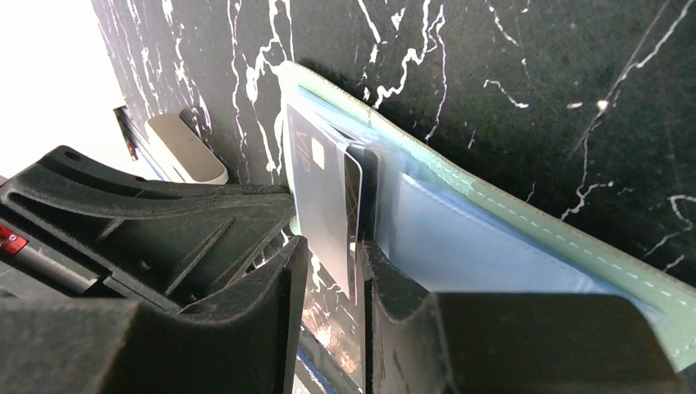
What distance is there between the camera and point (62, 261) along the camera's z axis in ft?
0.474

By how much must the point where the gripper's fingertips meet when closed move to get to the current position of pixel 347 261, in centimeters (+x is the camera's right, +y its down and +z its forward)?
(0.7, 0.9, 0.9)

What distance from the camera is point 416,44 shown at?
10.6 centimetres

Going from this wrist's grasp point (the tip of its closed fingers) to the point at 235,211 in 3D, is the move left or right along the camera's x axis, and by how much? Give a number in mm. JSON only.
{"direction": "left", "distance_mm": 50}

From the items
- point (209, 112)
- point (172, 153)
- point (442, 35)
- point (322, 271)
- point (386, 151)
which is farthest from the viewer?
point (172, 153)

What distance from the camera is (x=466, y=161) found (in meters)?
0.110

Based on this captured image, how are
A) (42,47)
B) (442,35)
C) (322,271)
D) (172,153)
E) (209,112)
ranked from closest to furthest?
1. (442,35)
2. (322,271)
3. (209,112)
4. (172,153)
5. (42,47)

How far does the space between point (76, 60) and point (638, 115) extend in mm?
596

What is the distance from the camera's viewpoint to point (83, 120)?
1.667 feet

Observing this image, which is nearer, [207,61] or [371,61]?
[371,61]

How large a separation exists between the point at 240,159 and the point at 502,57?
195 millimetres

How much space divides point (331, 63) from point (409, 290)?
94 mm

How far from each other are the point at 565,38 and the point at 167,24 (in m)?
0.262

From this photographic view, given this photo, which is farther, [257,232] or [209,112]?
[209,112]

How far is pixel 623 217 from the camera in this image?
0.083 m

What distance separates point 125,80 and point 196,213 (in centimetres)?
35.1

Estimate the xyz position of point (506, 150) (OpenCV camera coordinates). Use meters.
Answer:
(0.044, -0.014, 0.098)

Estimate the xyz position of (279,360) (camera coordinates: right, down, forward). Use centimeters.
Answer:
(-2.0, 4.7, 10.4)

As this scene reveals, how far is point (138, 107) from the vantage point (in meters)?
0.425

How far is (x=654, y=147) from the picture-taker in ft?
0.241

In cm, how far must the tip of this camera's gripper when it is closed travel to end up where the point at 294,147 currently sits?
4.7

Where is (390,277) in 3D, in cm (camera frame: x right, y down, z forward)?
(1.1, 2.0, 9.4)

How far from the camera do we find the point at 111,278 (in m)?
0.154

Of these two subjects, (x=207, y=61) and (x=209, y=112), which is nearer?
(x=207, y=61)

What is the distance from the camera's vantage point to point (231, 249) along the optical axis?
0.186 meters

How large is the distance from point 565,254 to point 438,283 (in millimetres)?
45

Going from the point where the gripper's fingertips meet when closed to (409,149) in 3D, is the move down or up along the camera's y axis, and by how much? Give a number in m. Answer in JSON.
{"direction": "up", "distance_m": 0.034}
